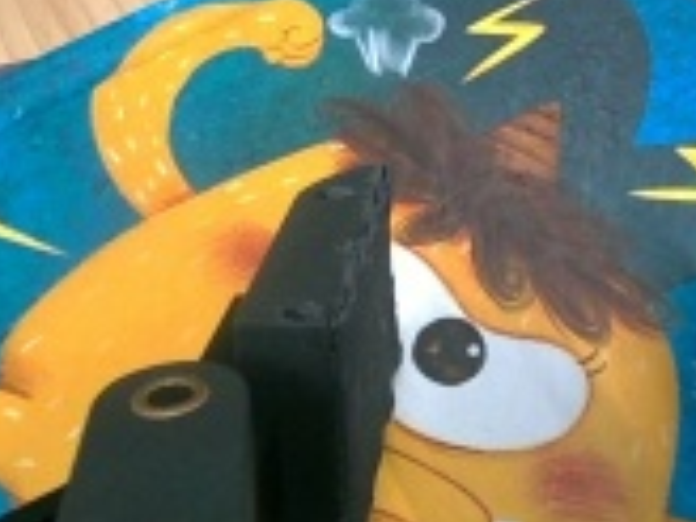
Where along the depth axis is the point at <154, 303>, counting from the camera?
11.8 centimeters.
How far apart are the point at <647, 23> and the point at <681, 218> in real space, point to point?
Estimated: 3.3 centimeters.
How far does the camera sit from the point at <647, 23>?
Close to 12.8 centimeters.
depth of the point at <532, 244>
Close to 11.5 centimeters.
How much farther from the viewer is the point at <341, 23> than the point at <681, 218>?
The point at <341, 23> is 2.3 centimeters farther back.
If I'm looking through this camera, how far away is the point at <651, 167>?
About 11.7 centimeters from the camera.
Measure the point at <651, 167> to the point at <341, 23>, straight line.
5.0 centimeters
